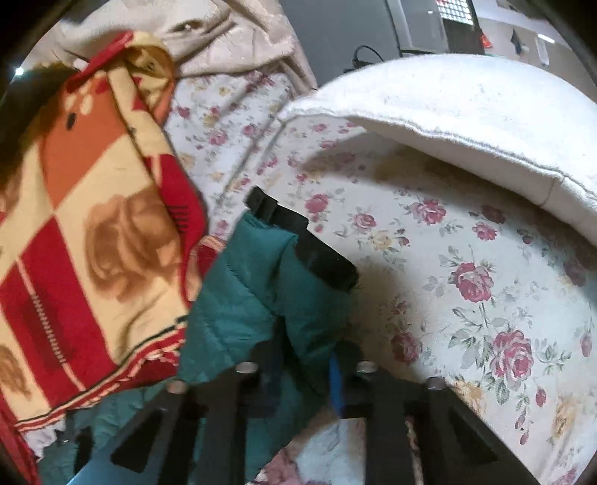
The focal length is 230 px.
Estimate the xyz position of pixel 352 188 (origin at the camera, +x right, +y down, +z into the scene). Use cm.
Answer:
(4.8, -7.0, 20.1)

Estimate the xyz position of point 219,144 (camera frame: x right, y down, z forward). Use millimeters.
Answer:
(-125, -185, 305)

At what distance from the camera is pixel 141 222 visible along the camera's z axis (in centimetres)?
24.4

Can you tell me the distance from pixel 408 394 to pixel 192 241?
267 mm

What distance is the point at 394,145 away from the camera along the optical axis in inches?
8.51

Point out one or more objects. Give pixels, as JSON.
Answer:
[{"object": "sleeve", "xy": [269, 295]}]

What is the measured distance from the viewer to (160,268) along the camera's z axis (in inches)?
10.34

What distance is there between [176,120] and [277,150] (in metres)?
0.170

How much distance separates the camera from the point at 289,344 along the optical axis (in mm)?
104

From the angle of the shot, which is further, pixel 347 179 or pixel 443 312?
pixel 347 179

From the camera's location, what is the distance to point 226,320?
0.438 feet

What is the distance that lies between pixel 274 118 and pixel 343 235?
11.92 inches

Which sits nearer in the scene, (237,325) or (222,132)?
(237,325)

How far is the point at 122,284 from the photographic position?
24.4 centimetres

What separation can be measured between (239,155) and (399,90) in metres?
0.270

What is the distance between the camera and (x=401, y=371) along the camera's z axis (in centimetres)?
10.9

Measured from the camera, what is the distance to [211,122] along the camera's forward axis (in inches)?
11.56

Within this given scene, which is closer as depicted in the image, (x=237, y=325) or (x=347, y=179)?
(x=237, y=325)
